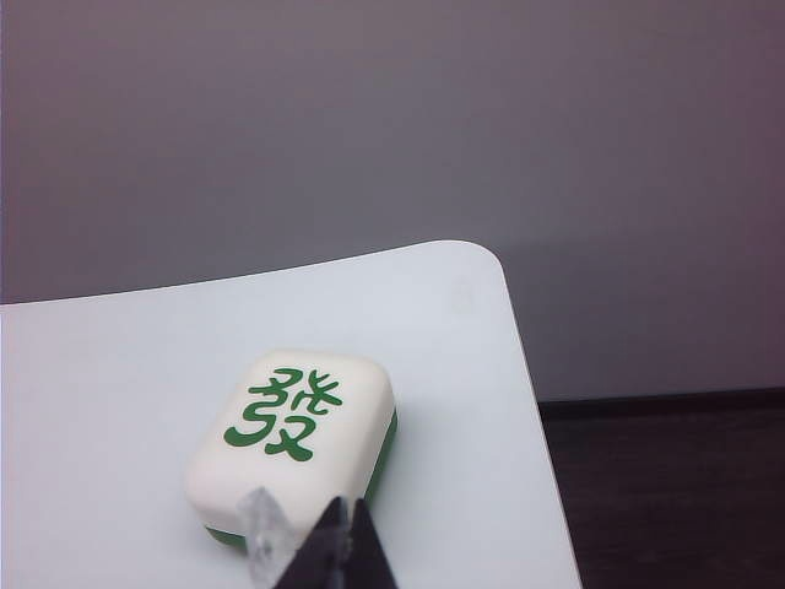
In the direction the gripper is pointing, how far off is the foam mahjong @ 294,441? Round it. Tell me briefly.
Approximately 0.13 metres.
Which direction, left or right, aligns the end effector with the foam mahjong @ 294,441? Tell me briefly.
Left, judging by the image.
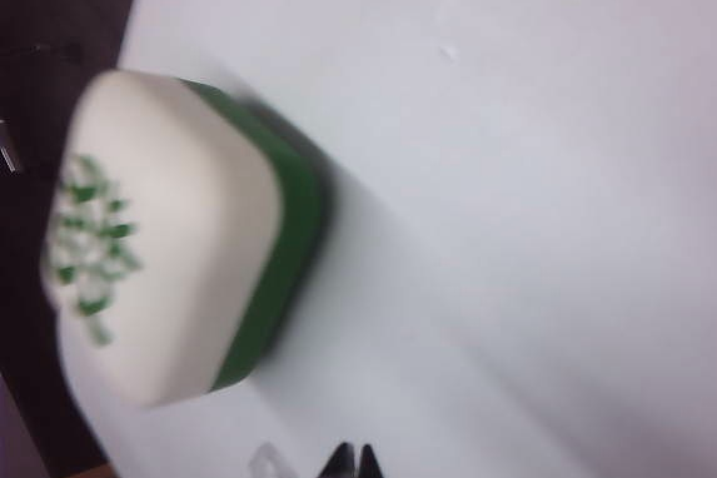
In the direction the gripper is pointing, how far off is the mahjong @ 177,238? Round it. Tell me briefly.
Approximately 0.08 metres.
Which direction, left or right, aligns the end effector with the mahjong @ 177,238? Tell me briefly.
Left, judging by the image.
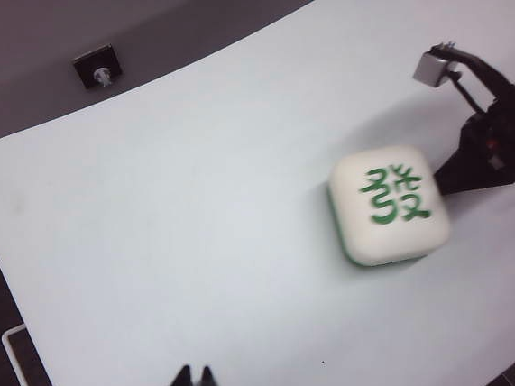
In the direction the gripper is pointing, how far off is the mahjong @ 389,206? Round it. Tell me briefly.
Approximately 0.25 metres.
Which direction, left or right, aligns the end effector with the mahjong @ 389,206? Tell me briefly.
Right, judging by the image.
